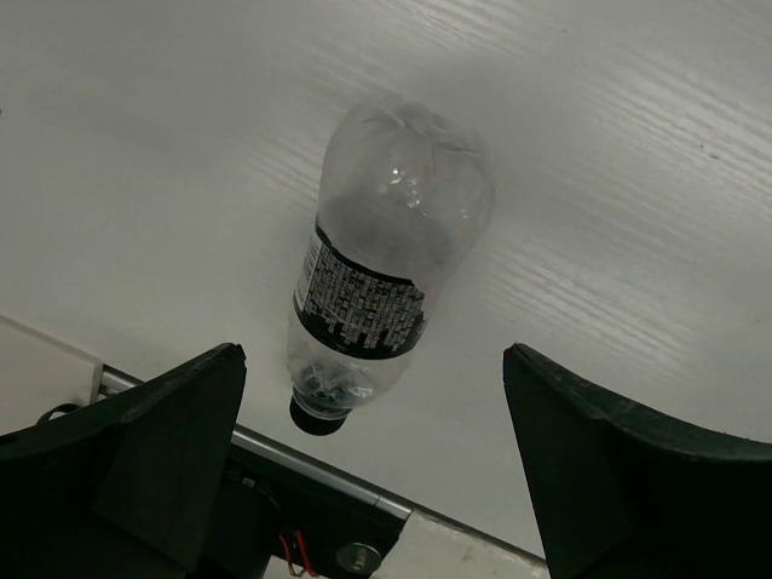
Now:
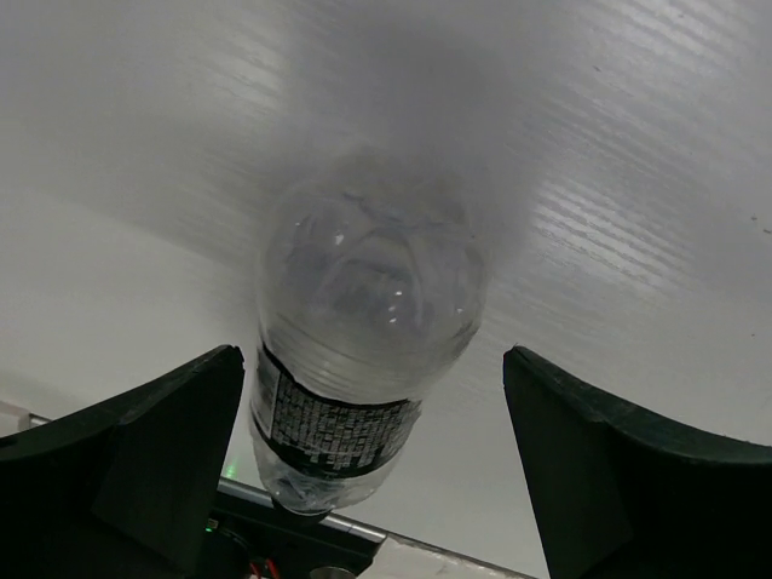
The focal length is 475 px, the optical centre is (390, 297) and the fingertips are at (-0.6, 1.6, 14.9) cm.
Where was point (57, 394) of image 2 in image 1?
[128, 341]
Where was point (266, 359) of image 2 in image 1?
[315, 235]
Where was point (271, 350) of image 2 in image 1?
[320, 225]
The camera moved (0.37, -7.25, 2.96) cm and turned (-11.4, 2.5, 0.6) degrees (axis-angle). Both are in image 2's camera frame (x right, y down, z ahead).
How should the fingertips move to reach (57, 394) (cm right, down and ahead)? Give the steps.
Match in image 1: (128, 341)
Lens distortion: small
Without the rotation = (128, 341) rotated by (11.4, -2.5, -0.6) degrees = (100, 249)
Shift in y = 249 - 394 = -145 px
Pixels from centre = 249 - 297 = -48 px
Depth = (focal length * move down - pixels from centre * move ahead) / shift = (475 * (-7.25) - (-48) * 2.96) / (-145) = (-3443.75 - (-142.08)) / (-145) = -3301.67 / (-145) = 22.8 cm
Right of the camera ≈ -16.2 cm
Down from the camera ≈ 4.7 cm
From the fingertips = (right, down, depth) - fingertips = (-16.2, 4.7, 22.8) - (-0.6, 1.6, 14.9) = (-15.6, 3.1, 7.9) cm
Between the fingers? no
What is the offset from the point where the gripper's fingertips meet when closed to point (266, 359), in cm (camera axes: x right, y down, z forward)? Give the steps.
Match in image 1: (315, 235)
Lens distortion: small
Without the rotation = (315, 235) rotated by (11.4, -2.5, -0.6) degrees = (288, 135)
Shift in y = 135 - 359 = -224 px
Pixels from centre = 135 - 297 = -162 px
Depth = (focal length * move down - pixels from centre * move ahead) / shift = (475 * (-7.25) - (-162) * 2.96) / (-224) = (-3443.75 - (-479.52)) / (-224) = -2964.23 / (-224) = 13.2 cm
Right of the camera = (x - centre x) * depth / focal length = (266 - 390) * 13.2 / 475 = -3.4 cm
Down from the camera = (y - centre y) * depth / focal length = (359 - 297) * 13.2 / 475 = 1.7 cm
From the fingertips = (right, down, depth) - fingertips = (-3.4, 1.7, 13.2) - (-0.6, 1.6, 14.9) = (-2.8, 0.1, -1.7) cm
Between the fingers? maybe
